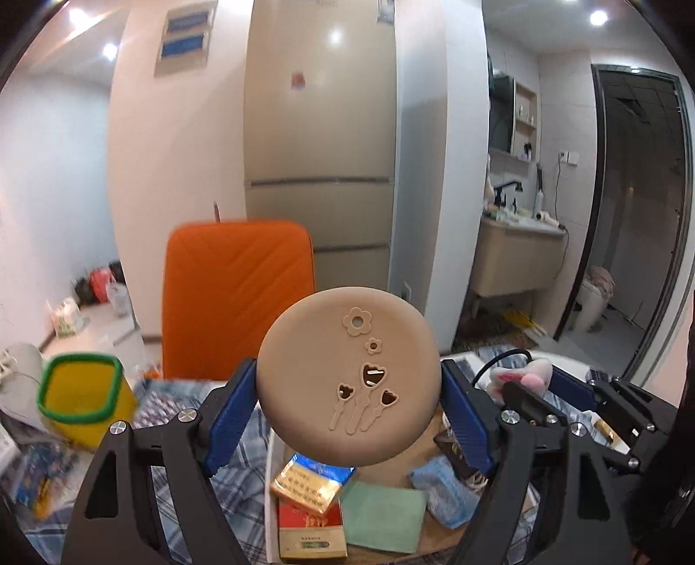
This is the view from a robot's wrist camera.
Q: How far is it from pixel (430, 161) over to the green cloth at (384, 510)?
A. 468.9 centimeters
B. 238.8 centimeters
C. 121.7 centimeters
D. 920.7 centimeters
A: C
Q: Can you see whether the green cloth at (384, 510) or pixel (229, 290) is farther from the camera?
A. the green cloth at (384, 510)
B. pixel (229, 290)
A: B
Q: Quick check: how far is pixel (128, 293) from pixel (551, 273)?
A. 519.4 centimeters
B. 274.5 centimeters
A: B
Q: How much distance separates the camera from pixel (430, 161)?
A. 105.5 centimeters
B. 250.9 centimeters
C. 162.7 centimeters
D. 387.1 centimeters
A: A
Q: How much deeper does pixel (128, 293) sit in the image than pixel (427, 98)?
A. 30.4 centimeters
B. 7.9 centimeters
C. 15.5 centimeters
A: A
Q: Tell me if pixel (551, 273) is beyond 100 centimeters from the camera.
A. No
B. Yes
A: B
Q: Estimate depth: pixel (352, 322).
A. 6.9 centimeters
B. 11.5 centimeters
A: B
